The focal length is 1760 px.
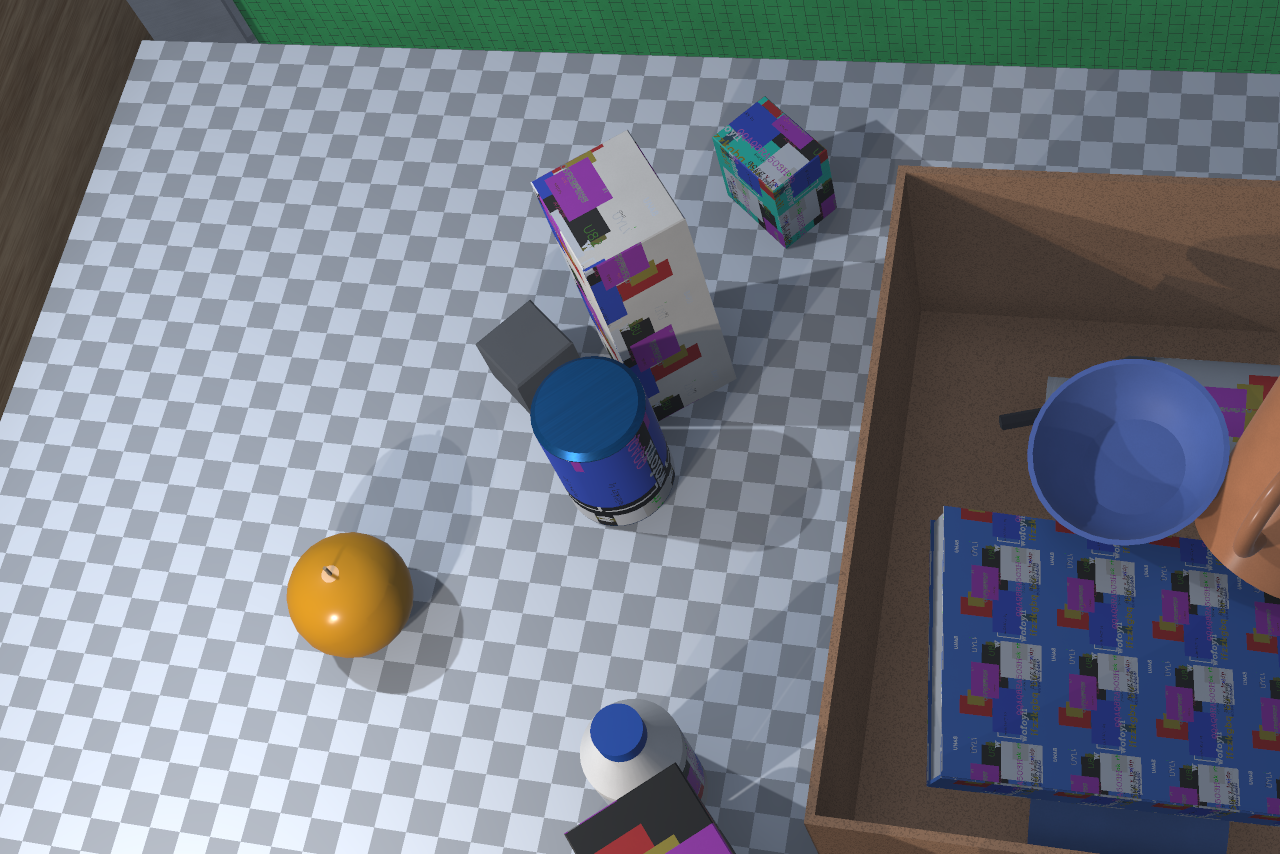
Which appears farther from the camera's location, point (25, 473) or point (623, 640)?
point (25, 473)

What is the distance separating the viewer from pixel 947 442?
3.778ft

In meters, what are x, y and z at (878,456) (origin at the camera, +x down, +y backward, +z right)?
(0.017, -1.032, 0.140)

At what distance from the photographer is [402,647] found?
1.17m

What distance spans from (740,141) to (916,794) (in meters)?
0.45

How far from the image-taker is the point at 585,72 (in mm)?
1350

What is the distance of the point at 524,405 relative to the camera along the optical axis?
1.22 metres

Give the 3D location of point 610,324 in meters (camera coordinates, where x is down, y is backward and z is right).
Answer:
(-0.063, -1.080, -0.018)

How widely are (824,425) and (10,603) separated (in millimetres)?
586

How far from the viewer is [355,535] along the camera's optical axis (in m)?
1.14

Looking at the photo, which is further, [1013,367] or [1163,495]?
[1013,367]

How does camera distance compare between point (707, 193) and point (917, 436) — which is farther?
point (707, 193)

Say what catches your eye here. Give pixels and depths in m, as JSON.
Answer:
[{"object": "can", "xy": [603, 440], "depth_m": 1.081}, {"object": "box", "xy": [637, 272], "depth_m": 1.049}]

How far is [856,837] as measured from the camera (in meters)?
0.90

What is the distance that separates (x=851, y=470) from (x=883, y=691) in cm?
15.4

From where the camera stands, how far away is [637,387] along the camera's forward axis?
3.587 feet

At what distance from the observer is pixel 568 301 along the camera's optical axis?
49.66 inches

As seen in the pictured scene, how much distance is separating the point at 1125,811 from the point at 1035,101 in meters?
0.53
